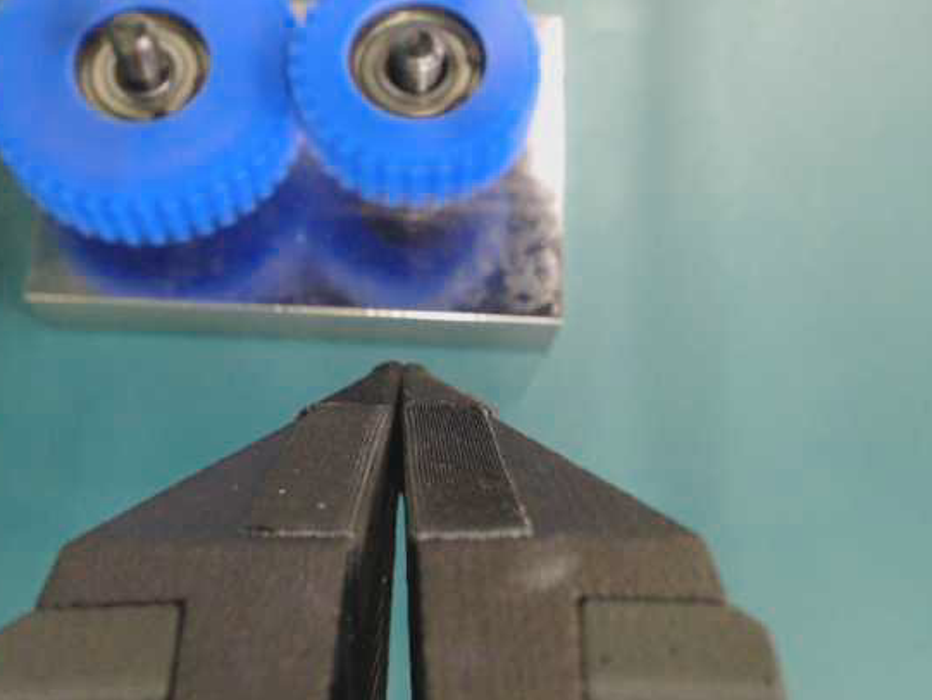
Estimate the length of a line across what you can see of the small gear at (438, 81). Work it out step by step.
True size ≈ 6.0 cm
Edges: (290, 81), (540, 81)
Size in the image = 540 - 290 = 250 px
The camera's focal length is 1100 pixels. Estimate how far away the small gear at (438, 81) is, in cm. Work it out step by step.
Depth = focal length × true size / size in the image = 1100 × 6.0 / 250 = 26.4 cm
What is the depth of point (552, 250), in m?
0.31
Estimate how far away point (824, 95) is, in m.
0.35
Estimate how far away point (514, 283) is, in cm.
30.7
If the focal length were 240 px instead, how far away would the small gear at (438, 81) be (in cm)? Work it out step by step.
Depth = focal length × true size / size in the image = 240 × 6.0 / 250 = 5.8 cm
